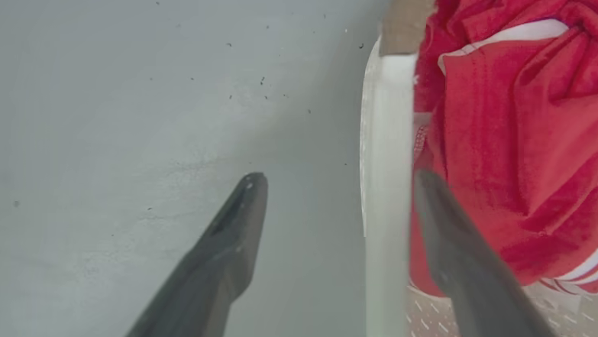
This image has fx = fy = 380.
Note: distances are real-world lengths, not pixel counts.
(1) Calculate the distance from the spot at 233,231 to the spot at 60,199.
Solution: 21.0 cm.
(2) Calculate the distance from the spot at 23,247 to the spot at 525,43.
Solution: 31.9 cm.
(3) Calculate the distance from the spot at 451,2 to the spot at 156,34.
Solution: 17.2 cm.
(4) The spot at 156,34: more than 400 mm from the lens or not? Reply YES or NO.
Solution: NO.
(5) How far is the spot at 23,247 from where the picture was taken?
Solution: 25.9 cm.
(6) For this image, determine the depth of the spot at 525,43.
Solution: 16.9 cm.
